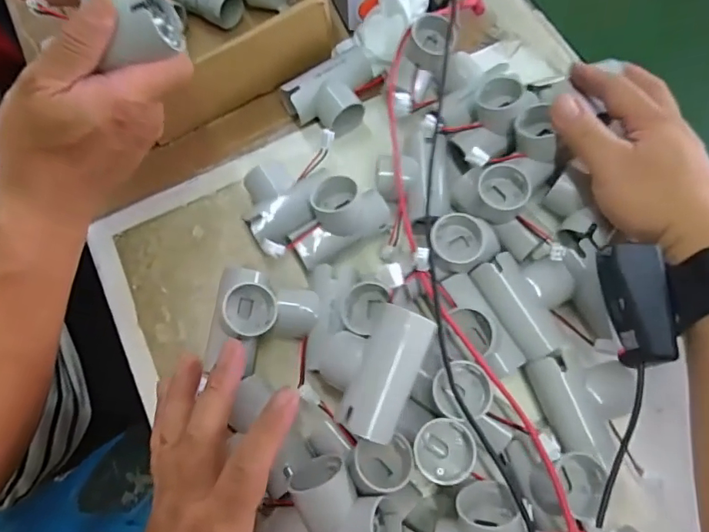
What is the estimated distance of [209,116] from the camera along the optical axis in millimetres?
426

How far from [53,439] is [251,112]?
0.356 meters

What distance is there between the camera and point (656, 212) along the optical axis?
307mm

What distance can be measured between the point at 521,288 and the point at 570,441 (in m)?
0.104

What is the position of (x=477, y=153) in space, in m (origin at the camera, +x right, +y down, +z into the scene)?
(0.085, -0.078, 0.346)

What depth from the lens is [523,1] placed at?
0.464 metres

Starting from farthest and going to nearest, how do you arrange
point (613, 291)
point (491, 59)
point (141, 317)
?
point (491, 59)
point (141, 317)
point (613, 291)

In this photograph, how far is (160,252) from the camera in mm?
391

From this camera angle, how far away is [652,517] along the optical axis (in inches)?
12.26

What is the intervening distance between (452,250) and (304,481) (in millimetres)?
176

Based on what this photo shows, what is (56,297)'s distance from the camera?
321 millimetres

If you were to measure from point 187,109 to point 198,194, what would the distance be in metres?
0.072

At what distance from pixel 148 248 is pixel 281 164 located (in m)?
0.123

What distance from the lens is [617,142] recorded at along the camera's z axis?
31.8cm

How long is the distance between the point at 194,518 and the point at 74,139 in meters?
0.214

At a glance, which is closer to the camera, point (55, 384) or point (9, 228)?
point (9, 228)

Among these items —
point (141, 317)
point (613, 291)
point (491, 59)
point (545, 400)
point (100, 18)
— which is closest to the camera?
point (100, 18)

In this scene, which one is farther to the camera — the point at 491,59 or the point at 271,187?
the point at 491,59

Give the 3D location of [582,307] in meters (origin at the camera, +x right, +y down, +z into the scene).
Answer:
(0.160, 0.029, 0.350)

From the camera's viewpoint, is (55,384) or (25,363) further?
(55,384)

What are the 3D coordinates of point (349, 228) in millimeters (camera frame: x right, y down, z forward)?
(-4, -26, 353)

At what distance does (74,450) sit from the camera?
49.5 centimetres

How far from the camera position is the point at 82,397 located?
0.483 metres
